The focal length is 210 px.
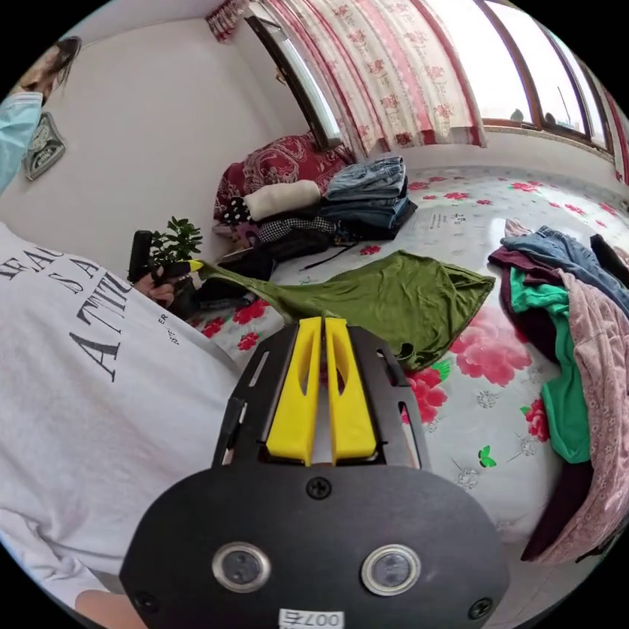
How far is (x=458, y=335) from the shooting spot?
0.44 meters

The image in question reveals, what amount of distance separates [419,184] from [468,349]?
1.53 metres

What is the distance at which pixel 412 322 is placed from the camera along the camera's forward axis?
1.643 ft

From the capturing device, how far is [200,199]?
142.3 cm

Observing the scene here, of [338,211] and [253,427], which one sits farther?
[338,211]

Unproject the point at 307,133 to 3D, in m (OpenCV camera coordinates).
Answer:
(-0.051, -1.661, 1.528)

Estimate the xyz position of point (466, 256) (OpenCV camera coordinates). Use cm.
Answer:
(54.1, -21.0, 62.7)

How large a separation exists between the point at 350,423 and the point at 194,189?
6.350ft

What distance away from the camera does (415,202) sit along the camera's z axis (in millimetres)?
1133

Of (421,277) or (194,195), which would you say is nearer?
(421,277)

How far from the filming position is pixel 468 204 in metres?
0.90

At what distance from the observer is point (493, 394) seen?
311mm

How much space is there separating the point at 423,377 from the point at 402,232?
0.75 meters

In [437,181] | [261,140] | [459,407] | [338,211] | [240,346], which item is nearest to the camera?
[459,407]

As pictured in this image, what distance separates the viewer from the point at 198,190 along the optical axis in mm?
1393

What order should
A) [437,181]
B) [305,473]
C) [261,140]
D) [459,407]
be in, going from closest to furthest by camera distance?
[305,473] → [459,407] → [437,181] → [261,140]

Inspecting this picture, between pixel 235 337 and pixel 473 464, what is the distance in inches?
31.97

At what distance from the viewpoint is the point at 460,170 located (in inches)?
52.26

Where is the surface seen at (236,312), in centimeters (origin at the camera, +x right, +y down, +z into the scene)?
(-35.9, -1.2, 92.8)

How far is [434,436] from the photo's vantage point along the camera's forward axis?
0.31 m

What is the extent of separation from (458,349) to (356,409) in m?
0.47

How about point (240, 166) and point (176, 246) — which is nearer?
point (176, 246)

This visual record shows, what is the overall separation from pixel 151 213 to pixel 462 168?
254.5 centimetres
